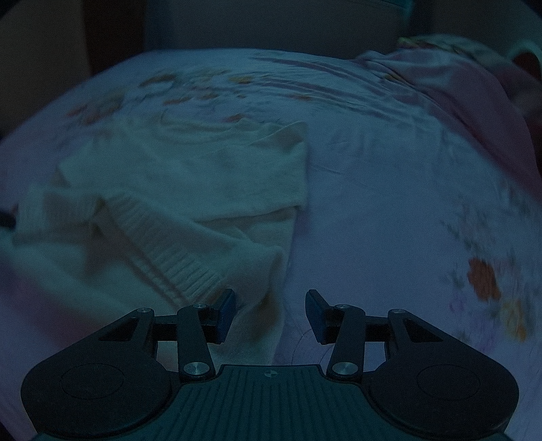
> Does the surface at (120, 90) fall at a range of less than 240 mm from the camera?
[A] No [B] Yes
[A]
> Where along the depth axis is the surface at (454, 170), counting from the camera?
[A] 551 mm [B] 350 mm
[B]
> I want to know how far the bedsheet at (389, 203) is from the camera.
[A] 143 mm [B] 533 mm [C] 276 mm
[C]
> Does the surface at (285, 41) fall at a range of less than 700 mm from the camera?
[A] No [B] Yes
[A]
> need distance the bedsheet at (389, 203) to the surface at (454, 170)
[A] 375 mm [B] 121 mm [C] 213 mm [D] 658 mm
[C]
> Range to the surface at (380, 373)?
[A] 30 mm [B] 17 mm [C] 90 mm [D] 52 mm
[D]
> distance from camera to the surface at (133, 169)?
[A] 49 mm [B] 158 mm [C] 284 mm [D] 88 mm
[C]
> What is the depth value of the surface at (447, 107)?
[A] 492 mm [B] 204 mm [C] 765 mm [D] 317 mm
[A]
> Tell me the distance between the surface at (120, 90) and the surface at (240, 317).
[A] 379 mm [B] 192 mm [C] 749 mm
[C]
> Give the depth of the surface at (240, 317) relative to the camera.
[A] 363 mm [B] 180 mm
[B]
